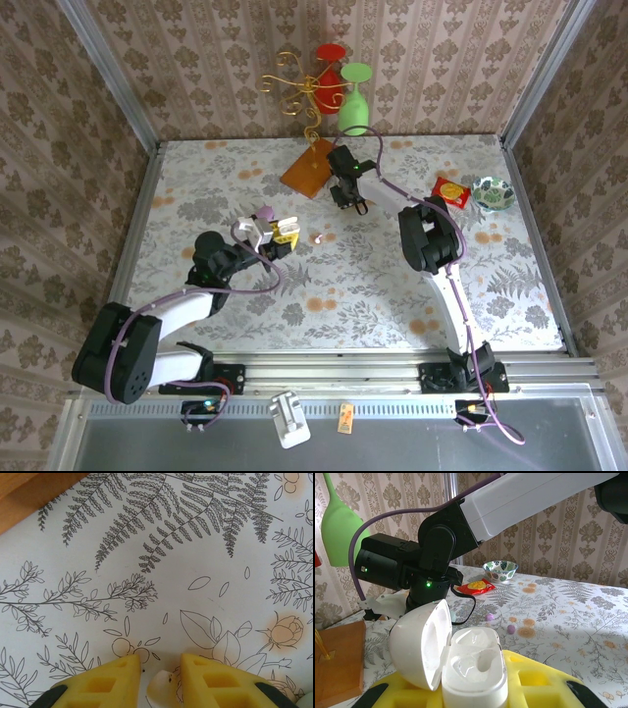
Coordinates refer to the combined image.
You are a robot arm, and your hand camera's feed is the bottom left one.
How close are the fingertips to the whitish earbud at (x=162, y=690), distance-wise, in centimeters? 1.5
